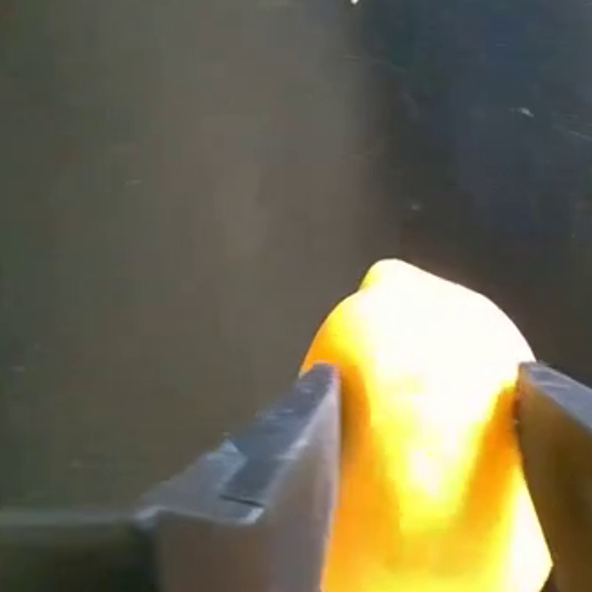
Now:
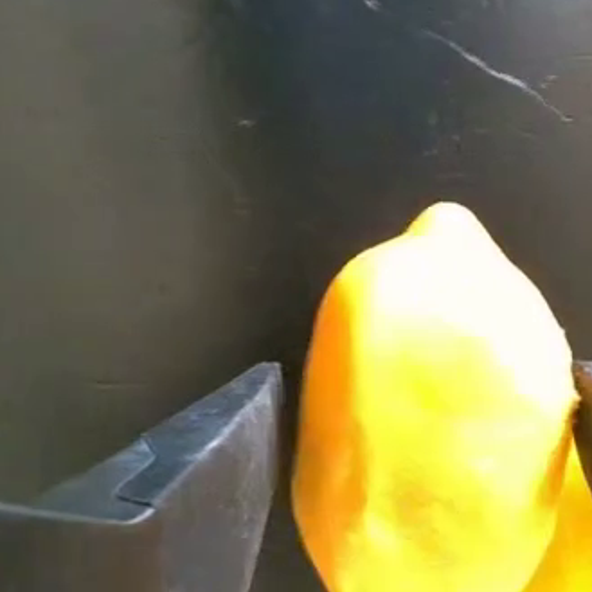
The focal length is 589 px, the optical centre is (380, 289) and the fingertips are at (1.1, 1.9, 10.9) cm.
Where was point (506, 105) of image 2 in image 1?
out of view
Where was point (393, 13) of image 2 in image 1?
[544, 118]
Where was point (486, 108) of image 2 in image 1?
out of view
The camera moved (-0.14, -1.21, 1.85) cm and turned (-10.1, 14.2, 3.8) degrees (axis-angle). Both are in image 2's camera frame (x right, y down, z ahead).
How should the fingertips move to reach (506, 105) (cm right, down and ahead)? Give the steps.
Match in image 1: out of view, so can't triangulate
Estimated depth ~ 14.5 cm
Right of the camera = (x - centre x) * depth / focal length = (506 - 380) * 14.5 / 589 = 3.1 cm
Down from the camera = (y - centre y) * depth / focal length = (105 - 289) * 14.5 / 589 = -4.5 cm
Offset = (right, down, depth) - fingertips = (3.1, -4.5, 14.5) - (1.1, 1.9, 10.9) = (2.0, -6.4, 3.6) cm
Would closing now pinch that exact spot? no
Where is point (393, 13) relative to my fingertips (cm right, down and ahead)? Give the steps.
Match in image 1: (544, 118)
Lens distortion: small
With the camera's turn undone = (544, 118) rotated by (10.1, -14.2, -3.8) degrees = (384, 0)
Disparity in y = 0 - 13 = -13 px
Pixels from centre = 0 - 289 = -289 px
Depth = (focal length * move down - pixels from centre * move ahead) / disparity = (589 * (-1.21) - (-289) * 1.85) / (-13) = (-712.69 - (-534.65)) / (-13) = -178.04 / (-13) = 13.7 cm
Right of the camera = (x - centre x) * depth / focal length = (393 - 380) * 13.7 / 589 = 0.3 cm
Down from the camera = (y - centre y) * depth / focal length = (13 - 289) * 13.7 / 589 = -6.4 cm
Offset = (right, down, depth) - fingertips = (0.3, -6.4, 13.7) - (1.1, 1.9, 10.9) = (-0.8, -8.3, 2.8) cm
Would closing now pinch that exact spot? no
